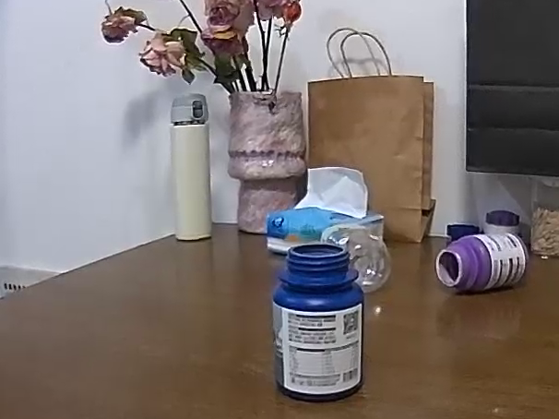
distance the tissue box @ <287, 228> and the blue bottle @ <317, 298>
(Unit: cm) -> Somewhere around 41.4 centimeters.
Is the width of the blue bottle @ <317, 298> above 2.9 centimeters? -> Yes.
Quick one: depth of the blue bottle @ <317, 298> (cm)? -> Approximately 36.7 centimeters.
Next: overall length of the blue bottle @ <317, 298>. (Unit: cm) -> It's 10.5 centimeters long.
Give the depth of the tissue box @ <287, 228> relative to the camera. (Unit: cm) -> 76.5 centimeters from the camera.
